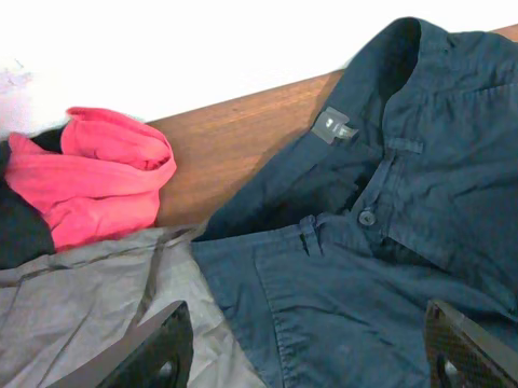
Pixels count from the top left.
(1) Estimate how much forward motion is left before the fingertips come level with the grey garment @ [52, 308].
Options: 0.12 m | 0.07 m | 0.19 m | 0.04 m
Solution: 0.19 m
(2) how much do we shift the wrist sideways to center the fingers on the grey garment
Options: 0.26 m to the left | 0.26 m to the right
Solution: 0.26 m to the left
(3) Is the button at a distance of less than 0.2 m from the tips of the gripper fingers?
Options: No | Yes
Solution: No
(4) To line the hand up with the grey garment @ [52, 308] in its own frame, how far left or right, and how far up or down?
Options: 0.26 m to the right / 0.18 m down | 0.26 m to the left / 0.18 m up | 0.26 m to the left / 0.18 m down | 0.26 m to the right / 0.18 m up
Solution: 0.26 m to the left / 0.18 m down
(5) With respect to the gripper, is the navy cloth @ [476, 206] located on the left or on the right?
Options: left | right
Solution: right
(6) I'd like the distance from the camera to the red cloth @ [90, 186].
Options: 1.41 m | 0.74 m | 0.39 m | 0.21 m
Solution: 0.39 m
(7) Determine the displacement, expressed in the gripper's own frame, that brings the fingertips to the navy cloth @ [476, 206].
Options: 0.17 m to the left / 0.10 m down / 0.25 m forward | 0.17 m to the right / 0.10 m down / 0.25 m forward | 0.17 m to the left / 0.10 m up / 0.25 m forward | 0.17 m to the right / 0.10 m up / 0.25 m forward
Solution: 0.17 m to the right / 0.10 m down / 0.25 m forward
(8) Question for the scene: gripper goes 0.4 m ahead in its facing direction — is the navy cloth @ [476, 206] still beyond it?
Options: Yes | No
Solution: No
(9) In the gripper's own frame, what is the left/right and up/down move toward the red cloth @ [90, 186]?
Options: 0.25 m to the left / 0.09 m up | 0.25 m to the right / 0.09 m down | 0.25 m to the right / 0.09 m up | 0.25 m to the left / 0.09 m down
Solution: 0.25 m to the left / 0.09 m down
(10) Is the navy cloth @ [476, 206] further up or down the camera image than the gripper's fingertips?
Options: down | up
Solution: up
